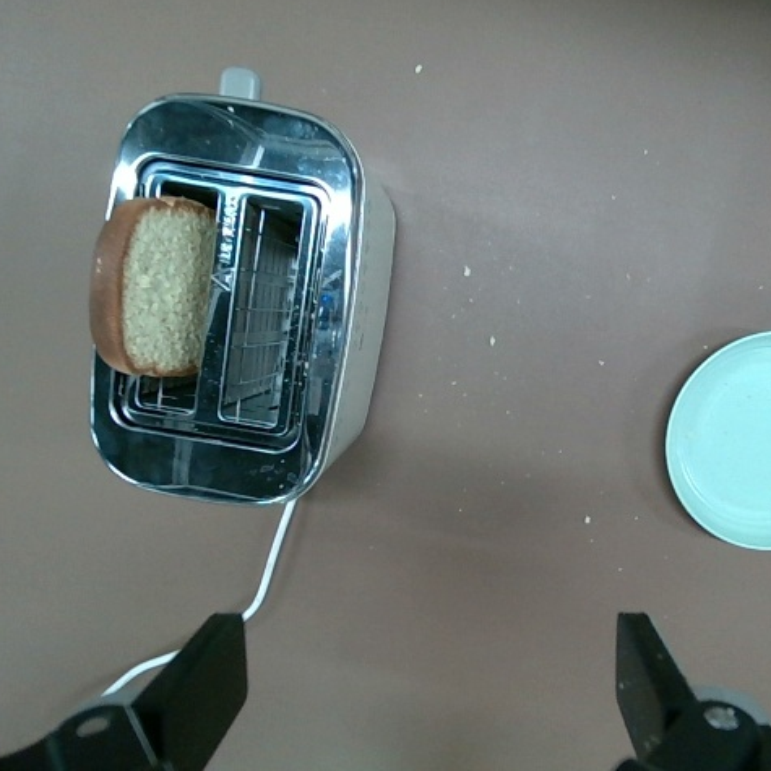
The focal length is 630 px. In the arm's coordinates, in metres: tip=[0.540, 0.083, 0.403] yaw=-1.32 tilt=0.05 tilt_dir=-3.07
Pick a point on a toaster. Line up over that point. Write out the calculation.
Toaster: at (362, 302)
Going straight down, the gripper lands at: (466, 394)
Gap right in the picture ≈ -0.065 m
Gap up in the picture ≈ 0.085 m
Picture right, in the arm's axes = (cos(yaw), sin(yaw)) = (cos(-1.32), sin(-1.32)) = (0.248, -0.969)
Picture up, in the arm's axes = (-sin(yaw), cos(yaw)) = (0.969, 0.248)
Move = gap right * picture right + gap up * picture up = -0.065 * (0.248, -0.969) + 0.085 * (0.969, 0.248) = (0.066, 0.084) m
New position = tip + move = (0.540, 0.083) + (0.066, 0.084) = (0.606, 0.167) m
Distance to move = sqrt(0.066^2 + 0.084^2) = 0.107 m
Already lined up (within 0.02 m)? 0.107 >= 0.02, so no
